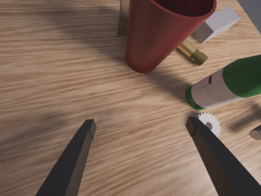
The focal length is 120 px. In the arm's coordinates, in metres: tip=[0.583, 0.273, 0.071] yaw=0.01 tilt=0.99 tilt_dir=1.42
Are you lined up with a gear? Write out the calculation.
Gear: pixel (210, 122)
Spot straight below the gripper: (131, 125)
Error right in the image ≈ 0.123 m
Error up in the image ≈ 0.004 m
Image right, in the arm's axes = (cos(yaw), sin(yaw)) = (cos(0.01), sin(0.01)) = (1.000, 0.010)
Image up, in the arm's axes = (-sin(yaw), cos(yaw)) = (-0.010, 1.000)
Move = error right · image right + error up · image up = 0.123 · (1.000, 0.010) + 0.004 · (-0.010, 1.000) = (0.123, 0.005) m
New position = tip + move = (0.583, 0.273) + (0.123, 0.005) = (0.706, 0.278) m
Distance to move = √(0.123² + 0.005²) = 0.123 m
Lined up (within 0.02 m)? 0.123 ≥ 0.02, so no
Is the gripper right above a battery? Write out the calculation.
Battery: pixel (192, 52)
Spot straight below the gripper: (131, 125)
Error right in the image ≈ 0.114 m
Error up in the image ≈ 0.127 m
Image right, in the arm's axes = (cos(yaw), sin(yaw)) = (cos(0.01), sin(0.01)) = (1.000, 0.010)
Image up, in the arm's axes = (-sin(yaw), cos(yaw)) = (-0.010, 1.000)
Move = error right · image right + error up · image up = 0.114 · (1.000, 0.010) + 0.127 · (-0.010, 1.000) = (0.113, 0.128) m
New position = tip + move = (0.583, 0.273) + (0.113, 0.128) = (0.696, 0.401) m
Distance to move = √(0.113² + 0.128²) = 0.171 m
Lined up (within 0.02 m)? 0.171 ≥ 0.02, so no
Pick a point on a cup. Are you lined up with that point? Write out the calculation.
Cup: pixel (161, 29)
Spot straight below the gripper: (131, 125)
Error right in the image ≈ 0.009 m
Error up in the image ≈ 0.077 m
Image right, in the arm's axes = (cos(yaw), sin(yaw)) = (cos(0.01), sin(0.01)) = (1.000, 0.010)
Image up, in the arm's axes = (-sin(yaw), cos(yaw)) = (-0.010, 1.000)
Move = error right · image right + error up · image up = 0.009 · (1.000, 0.010) + 0.077 · (-0.010, 1.000) = (0.008, 0.077) m
New position = tip + move = (0.583, 0.273) + (0.008, 0.077) = (0.591, 0.350) m
Distance to move = √(0.008² + 0.077²) = 0.077 m
Lined up (within 0.02 m)? 0.077 ≥ 0.02, so no
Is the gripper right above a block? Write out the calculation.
Block: pixel (216, 24)
Spot straight below the gripper: (131, 125)
Error right in the image ≈ 0.169 m
Error up in the image ≈ 0.189 m
Image right, in the arm's axes = (cos(yaw), sin(yaw)) = (cos(0.01), sin(0.01)) = (1.000, 0.010)
Image up, in the arm's axes = (-sin(yaw), cos(yaw)) = (-0.010, 1.000)
Move = error right · image right + error up · image up = 0.169 · (1.000, 0.010) + 0.189 · (-0.010, 1.000) = (0.167, 0.191) m
New position = tip + move = (0.583, 0.273) + (0.167, 0.191) = (0.750, 0.464) m
Distance to move = √(0.167² + 0.191²) = 0.254 m
Lined up (within 0.02 m)? 0.254 ≥ 0.02, so no
